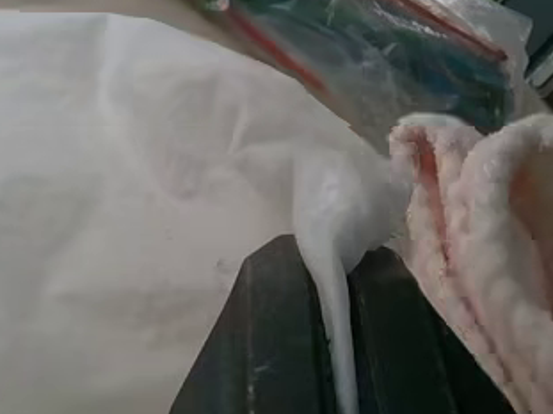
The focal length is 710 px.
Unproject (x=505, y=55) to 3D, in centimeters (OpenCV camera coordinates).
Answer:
(19.3, -12.7, 59.8)

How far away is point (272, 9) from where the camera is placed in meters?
0.457

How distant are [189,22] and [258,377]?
15.53 inches

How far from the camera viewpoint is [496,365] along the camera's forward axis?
9.9 cm

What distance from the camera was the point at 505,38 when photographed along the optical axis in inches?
25.05

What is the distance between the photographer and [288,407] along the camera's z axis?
61mm

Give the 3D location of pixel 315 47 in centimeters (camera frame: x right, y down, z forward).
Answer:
(2.5, -10.4, 45.9)

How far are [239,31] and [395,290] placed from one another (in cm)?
40.0

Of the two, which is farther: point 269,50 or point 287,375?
point 269,50

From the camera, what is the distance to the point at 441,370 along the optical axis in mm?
67

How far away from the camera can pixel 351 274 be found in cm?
7.8

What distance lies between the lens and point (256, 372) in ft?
0.213

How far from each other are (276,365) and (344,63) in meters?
0.415

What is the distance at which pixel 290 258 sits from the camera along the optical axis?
0.080 m

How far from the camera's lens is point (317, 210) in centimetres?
8.6

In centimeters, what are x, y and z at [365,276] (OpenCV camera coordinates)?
(1.0, 0.8, 7.8)

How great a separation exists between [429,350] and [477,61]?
1.727 ft
